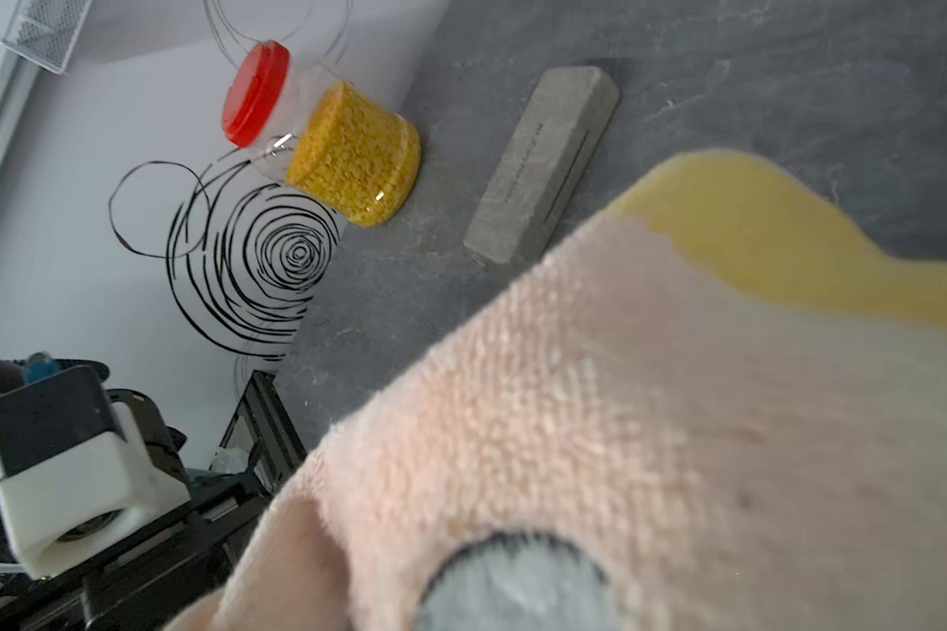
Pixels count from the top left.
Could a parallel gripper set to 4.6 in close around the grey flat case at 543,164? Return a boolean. True
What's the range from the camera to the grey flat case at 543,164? I'd estimate 40.8 cm.
